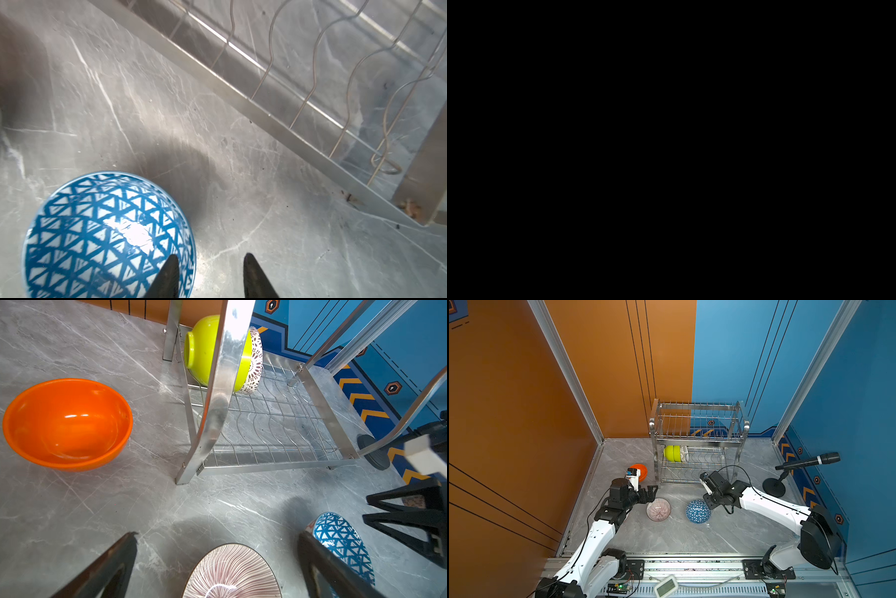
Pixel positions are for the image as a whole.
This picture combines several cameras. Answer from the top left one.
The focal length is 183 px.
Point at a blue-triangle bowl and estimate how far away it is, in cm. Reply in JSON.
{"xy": [97, 240], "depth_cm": 15.0}
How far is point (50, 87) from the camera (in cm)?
18.1
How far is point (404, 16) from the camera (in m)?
0.20
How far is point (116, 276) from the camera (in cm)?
15.2
